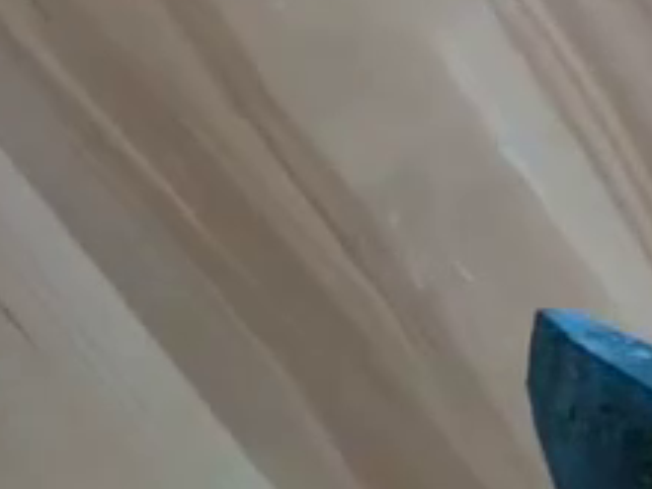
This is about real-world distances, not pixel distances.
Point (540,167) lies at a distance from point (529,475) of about 0.070 m.
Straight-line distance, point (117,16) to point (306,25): 0.041 m.
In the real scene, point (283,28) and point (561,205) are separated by 0.077 m, point to point.
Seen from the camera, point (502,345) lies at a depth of 0.227 m.
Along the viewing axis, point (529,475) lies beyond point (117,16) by 0.038 m.
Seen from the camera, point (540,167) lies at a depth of 0.229 m.
